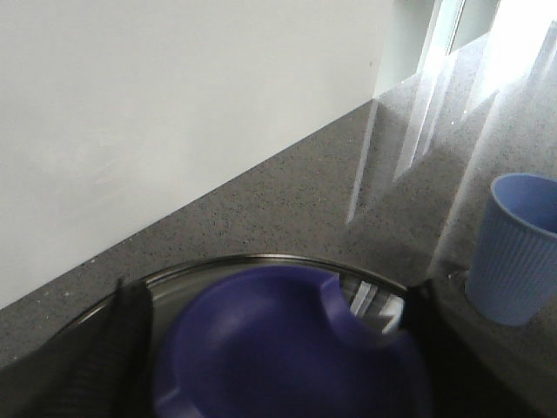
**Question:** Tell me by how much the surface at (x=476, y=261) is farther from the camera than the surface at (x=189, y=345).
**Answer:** 26 centimetres

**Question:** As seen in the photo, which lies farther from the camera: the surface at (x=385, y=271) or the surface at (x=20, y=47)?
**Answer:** the surface at (x=385, y=271)

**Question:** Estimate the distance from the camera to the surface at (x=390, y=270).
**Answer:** 41 centimetres

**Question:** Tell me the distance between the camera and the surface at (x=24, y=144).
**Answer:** 28 centimetres

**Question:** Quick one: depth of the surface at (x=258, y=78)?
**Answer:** 46 centimetres

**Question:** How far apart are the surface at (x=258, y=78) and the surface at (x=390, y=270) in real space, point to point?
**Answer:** 24 centimetres

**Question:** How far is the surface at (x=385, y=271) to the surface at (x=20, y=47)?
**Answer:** 34 centimetres

